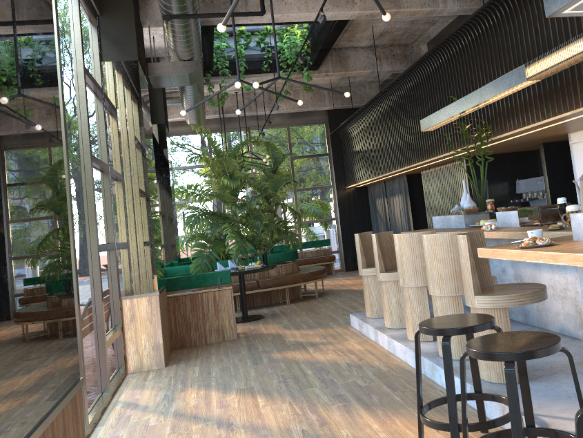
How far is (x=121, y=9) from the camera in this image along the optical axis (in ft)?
22.0

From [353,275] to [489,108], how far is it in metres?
7.31

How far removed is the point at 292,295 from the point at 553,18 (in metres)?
6.75

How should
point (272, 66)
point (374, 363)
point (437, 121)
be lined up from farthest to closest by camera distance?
point (272, 66)
point (437, 121)
point (374, 363)

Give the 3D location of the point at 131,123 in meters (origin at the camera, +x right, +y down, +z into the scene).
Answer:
(-1.71, -1.03, 6.70)

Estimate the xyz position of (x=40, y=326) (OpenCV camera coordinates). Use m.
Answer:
(-0.86, 0.36, 2.25)

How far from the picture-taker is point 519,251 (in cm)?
312

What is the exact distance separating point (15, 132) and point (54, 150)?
0.52 m

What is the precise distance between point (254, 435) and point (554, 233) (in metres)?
2.46

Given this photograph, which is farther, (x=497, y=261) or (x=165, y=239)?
(x=165, y=239)

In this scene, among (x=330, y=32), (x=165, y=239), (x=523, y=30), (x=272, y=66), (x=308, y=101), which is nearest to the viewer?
(x=523, y=30)

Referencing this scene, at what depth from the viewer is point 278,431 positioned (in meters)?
4.16

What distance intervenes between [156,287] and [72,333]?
4029 mm

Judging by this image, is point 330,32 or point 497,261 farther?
point 330,32

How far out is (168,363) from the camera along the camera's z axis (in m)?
6.91

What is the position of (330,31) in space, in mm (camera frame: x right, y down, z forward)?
(553, -2738, 8760)

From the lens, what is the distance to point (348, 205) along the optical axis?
49.7ft

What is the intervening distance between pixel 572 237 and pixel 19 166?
9.66ft

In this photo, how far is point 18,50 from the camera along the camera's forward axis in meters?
2.23

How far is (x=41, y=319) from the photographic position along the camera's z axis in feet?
7.47

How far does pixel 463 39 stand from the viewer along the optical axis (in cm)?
746

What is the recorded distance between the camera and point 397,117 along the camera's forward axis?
35.0 ft

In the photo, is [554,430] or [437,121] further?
[437,121]
